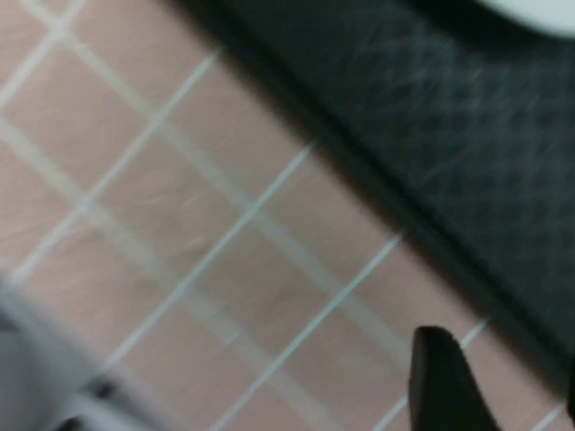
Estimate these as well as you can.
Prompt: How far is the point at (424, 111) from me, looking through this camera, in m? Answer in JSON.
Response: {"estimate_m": 0.203}

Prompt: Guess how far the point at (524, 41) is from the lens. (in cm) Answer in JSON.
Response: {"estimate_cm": 19.8}

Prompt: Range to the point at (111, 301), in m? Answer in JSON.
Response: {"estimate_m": 0.219}

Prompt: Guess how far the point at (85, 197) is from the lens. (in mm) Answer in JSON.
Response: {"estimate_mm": 216}

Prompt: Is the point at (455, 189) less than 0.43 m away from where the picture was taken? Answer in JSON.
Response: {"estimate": true}

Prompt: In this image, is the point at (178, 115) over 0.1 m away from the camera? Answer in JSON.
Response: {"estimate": true}

